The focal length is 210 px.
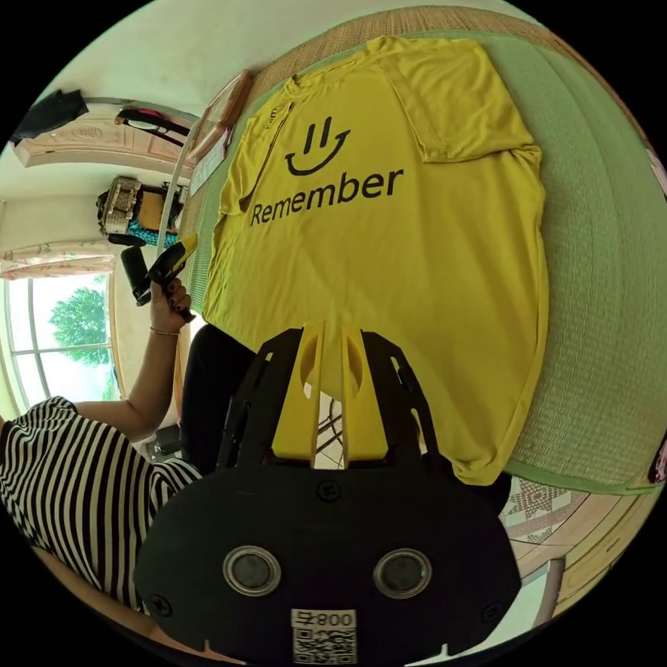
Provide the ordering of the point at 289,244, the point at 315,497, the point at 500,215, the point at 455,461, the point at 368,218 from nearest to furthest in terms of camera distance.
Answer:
the point at 315,497, the point at 500,215, the point at 455,461, the point at 368,218, the point at 289,244

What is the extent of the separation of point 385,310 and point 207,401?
0.561m

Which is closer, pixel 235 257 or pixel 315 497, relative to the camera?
pixel 315 497

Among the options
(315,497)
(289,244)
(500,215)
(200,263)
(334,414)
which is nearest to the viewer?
(315,497)

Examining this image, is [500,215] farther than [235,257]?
No

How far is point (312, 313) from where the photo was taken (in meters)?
0.349

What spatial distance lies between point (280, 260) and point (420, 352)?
32.0cm

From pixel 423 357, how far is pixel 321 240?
24.7cm

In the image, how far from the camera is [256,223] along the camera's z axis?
454 millimetres

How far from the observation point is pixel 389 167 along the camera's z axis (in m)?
0.249

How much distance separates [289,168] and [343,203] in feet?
0.676

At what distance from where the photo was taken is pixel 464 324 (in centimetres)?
21.4

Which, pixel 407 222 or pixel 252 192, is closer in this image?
pixel 407 222

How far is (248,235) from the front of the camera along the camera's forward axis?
474 millimetres

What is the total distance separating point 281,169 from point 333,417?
4.058 ft

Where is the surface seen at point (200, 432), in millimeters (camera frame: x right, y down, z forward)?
(-393, 296, 506)

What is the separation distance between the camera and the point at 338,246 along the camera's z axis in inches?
12.33

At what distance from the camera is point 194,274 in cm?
72.2

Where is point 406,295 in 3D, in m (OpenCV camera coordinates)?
(0.093, -0.048, 0.253)

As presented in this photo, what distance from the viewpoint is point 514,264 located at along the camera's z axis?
0.174m

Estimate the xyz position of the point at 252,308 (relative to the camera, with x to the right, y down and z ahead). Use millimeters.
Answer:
(-188, -57, 461)

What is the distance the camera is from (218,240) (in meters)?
0.578

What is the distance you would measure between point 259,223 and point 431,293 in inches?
16.82
